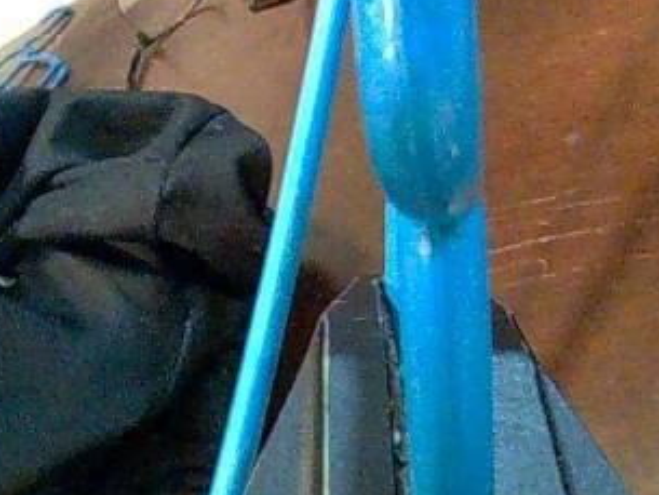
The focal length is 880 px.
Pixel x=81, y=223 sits 234 mm from the camera.
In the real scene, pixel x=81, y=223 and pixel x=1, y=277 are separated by 27 mm, point to point.
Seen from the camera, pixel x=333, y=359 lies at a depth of 86 mm.
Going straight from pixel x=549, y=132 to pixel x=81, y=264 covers 139 mm.
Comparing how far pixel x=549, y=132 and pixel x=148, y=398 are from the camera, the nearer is pixel x=148, y=398.
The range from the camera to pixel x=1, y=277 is 238 mm.
